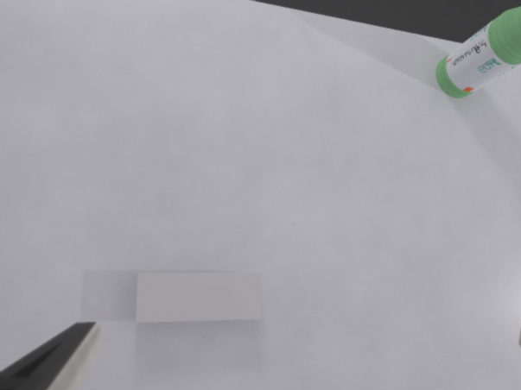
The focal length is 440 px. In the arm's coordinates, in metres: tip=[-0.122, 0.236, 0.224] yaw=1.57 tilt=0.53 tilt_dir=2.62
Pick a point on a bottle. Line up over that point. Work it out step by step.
Bottle: at (496, 48)
Going straight down, the gripper lands at: (199, 305)
Offset right in the image ≈ 0.224 m
Offset up in the image ≈ 0.197 m
Image right, in the arm's axes = (cos(yaw), sin(yaw)) = (cos(1.57), sin(1.57)) = (0.001, 1.000)
Image up, in the arm's axes = (-sin(yaw), cos(yaw)) = (-1.000, 0.001)
Move = offset right × image right + offset up × image up = 0.224 × (0.001, 1.000) + 0.197 × (-1.000, 0.001) = (-0.197, 0.224) m
Goal = tip + move = (-0.122, 0.236) + (-0.197, 0.224) = (-0.319, 0.460) m
Length of the move = √((-0.197)² + 0.224²) = 0.298 m
Lined up before moving (within 0.02 m)? 0.298 ≥ 0.02, so no
